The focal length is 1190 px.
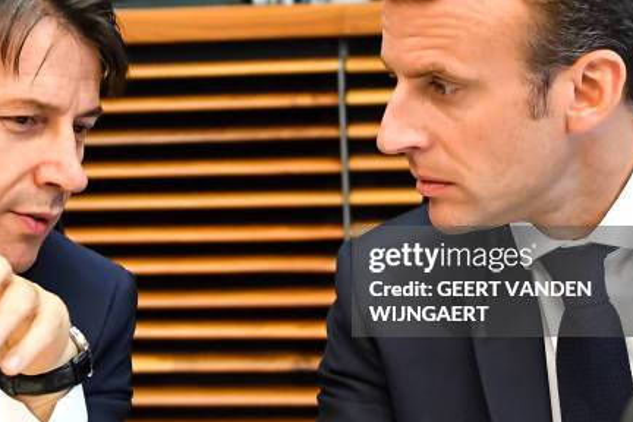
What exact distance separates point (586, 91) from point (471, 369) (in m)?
0.34

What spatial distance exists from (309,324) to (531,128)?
1.00 metres

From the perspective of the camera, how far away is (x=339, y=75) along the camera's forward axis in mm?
2207

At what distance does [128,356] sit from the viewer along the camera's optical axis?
1.48 metres

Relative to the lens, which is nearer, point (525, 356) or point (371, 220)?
point (525, 356)

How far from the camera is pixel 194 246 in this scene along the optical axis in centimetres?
228

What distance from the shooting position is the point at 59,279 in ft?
4.81

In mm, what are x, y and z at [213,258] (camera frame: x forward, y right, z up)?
(2278, -198, -91)

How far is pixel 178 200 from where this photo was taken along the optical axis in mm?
2261

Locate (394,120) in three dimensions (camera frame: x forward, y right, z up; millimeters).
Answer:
(1325, 87, 100)

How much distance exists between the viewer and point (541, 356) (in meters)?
1.33

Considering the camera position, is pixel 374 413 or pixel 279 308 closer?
pixel 374 413

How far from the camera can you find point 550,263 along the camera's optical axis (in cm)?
135

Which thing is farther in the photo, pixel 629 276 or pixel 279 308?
pixel 279 308

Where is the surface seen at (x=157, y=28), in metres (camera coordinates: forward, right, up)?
(2.23, -0.30, 0.35)

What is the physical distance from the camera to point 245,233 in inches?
88.8

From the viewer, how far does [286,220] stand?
2.27 m

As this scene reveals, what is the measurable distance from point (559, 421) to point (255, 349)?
105 cm

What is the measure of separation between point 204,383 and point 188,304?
0.15 metres

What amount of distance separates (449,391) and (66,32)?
0.62 m

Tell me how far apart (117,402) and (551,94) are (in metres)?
0.62
